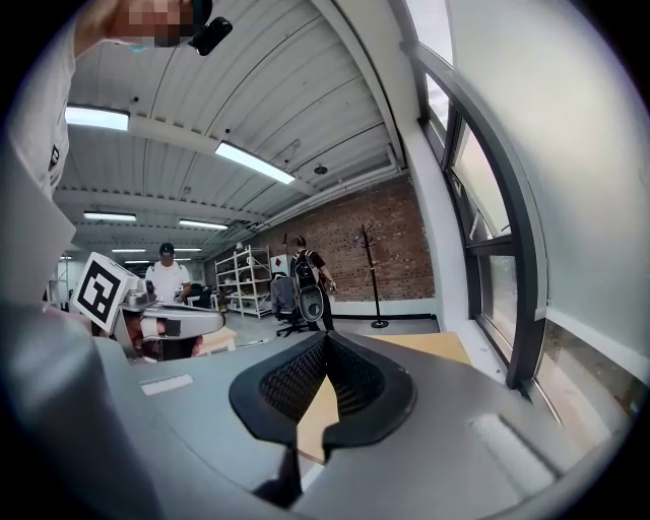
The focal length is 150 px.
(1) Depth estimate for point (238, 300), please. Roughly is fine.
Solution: 4.9m.
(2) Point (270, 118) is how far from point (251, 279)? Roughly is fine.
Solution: 4.0m.
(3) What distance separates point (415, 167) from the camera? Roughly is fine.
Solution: 1.4m.
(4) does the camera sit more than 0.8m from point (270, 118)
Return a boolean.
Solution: True
